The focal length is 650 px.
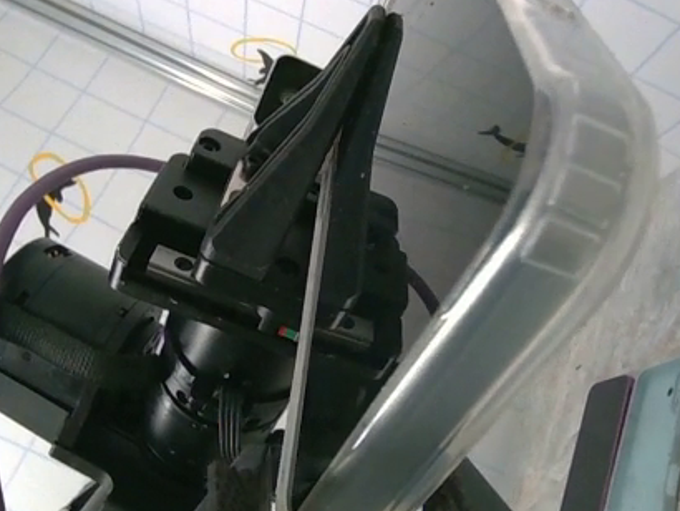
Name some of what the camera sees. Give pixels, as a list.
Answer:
- phone (455, 138)

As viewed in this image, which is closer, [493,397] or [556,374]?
[493,397]

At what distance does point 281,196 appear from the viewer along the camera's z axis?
0.18m

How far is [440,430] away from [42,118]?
3.072 feet

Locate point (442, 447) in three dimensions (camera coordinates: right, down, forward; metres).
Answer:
(0.011, 0.021, 0.071)

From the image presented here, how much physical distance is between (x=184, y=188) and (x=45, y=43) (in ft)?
2.73

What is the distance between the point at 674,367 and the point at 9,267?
482mm

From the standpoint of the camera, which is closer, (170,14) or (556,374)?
(556,374)

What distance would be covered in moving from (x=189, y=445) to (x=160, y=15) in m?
0.74

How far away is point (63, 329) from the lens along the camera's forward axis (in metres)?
0.25

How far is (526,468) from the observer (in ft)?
2.34

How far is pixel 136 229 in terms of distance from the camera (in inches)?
7.94

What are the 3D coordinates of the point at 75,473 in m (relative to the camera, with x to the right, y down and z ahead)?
(-0.303, 0.249, 0.743)

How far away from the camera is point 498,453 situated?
2.664 feet

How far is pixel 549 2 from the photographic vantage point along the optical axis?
74mm

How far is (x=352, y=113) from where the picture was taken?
17.2 cm

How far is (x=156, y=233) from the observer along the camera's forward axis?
0.21m

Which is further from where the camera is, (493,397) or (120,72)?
(120,72)
